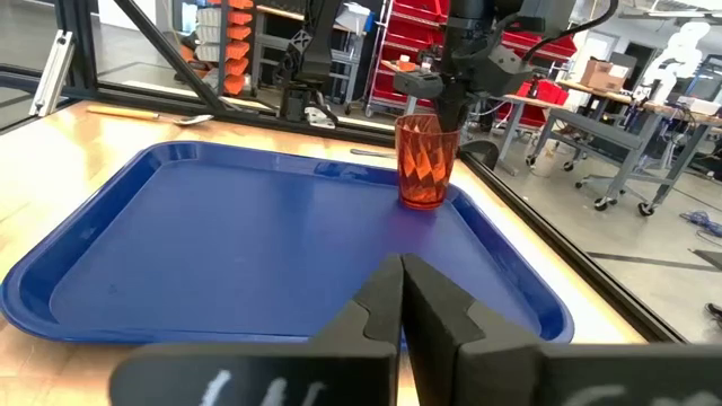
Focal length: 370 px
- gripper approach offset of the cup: 371 mm
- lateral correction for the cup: right
